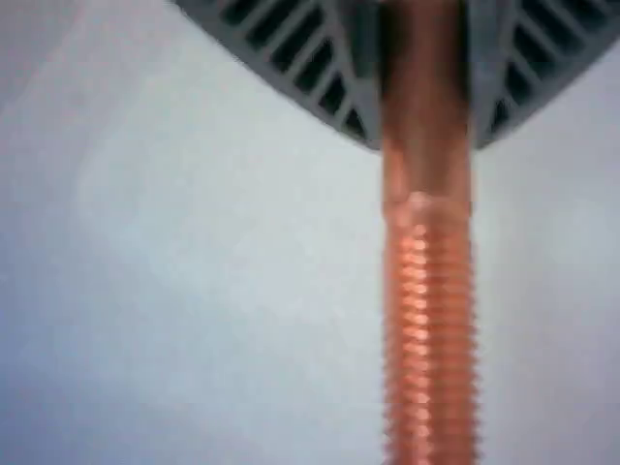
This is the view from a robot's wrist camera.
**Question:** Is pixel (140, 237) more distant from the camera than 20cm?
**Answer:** no

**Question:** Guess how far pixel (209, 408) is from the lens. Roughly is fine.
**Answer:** 21cm

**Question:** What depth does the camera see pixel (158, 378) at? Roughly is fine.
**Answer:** 20cm

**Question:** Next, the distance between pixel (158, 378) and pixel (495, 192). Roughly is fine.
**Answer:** 16cm

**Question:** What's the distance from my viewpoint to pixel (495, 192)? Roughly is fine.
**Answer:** 16cm

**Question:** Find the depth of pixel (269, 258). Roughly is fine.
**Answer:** 17cm

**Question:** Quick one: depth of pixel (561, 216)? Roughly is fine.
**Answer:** 16cm

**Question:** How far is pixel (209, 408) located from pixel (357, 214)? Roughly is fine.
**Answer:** 12cm

